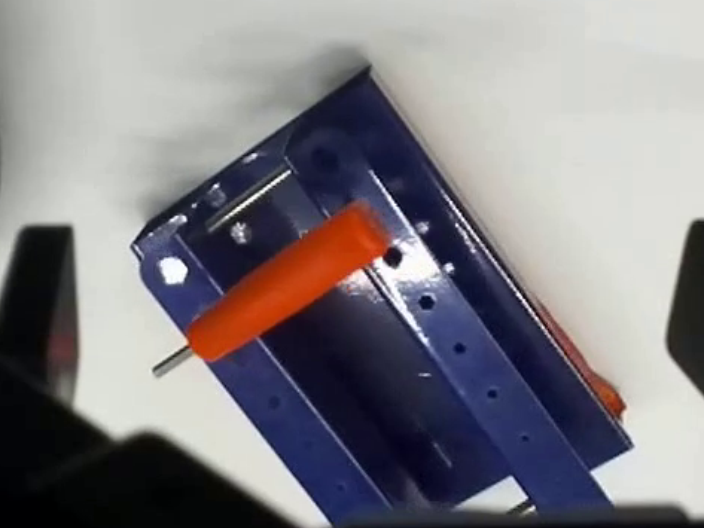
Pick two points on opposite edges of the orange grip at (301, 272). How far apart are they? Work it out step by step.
True span ≈ 9.3 cm
Edges: (191, 346), (376, 223)
Span in the image = √((376 - 191)² + (346 - 223)²) = 222 px
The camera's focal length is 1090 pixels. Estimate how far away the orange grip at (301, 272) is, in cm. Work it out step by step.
Distance from the camera = focal length · true span / span in the image = 1090 · 9.3 / 222 = 45.7 cm
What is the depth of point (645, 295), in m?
0.483
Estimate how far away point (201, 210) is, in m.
0.489
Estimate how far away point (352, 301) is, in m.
0.482
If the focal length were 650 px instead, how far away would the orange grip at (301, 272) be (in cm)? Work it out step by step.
Distance from the camera = focal length · true span / span in the image = 650 · 9.3 / 222 = 27.2 cm
